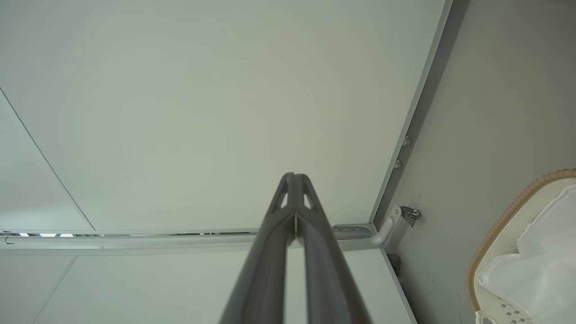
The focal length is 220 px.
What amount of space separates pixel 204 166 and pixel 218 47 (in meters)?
0.35

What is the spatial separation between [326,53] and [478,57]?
1.140 feet

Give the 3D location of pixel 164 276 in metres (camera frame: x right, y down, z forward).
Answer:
(-0.386, 0.363, 0.681)

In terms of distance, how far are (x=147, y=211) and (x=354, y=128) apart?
30.04 inches

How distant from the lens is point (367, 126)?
2.175ft

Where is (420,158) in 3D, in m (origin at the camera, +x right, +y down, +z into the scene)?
(0.423, -0.010, 0.697)

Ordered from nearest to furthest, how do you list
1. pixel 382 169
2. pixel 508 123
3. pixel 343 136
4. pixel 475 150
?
pixel 508 123
pixel 475 150
pixel 343 136
pixel 382 169

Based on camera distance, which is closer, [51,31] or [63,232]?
[51,31]

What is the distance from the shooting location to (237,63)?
0.54m

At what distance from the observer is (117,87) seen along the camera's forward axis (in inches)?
21.36

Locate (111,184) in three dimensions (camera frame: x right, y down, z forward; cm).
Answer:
(-56.9, 7.4, 69.8)

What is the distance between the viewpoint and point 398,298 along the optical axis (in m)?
0.66

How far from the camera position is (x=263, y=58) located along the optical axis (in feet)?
1.78

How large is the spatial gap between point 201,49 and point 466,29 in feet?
2.10

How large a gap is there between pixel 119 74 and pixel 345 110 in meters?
0.59

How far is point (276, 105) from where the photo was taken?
0.61 m

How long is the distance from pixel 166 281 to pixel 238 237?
255mm

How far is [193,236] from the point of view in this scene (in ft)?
2.63

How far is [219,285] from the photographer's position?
0.68 meters

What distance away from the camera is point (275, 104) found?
0.61m

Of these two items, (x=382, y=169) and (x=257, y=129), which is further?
(x=382, y=169)

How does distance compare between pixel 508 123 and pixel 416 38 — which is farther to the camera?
pixel 416 38

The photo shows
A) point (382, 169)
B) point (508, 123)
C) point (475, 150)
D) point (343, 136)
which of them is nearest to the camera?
point (508, 123)
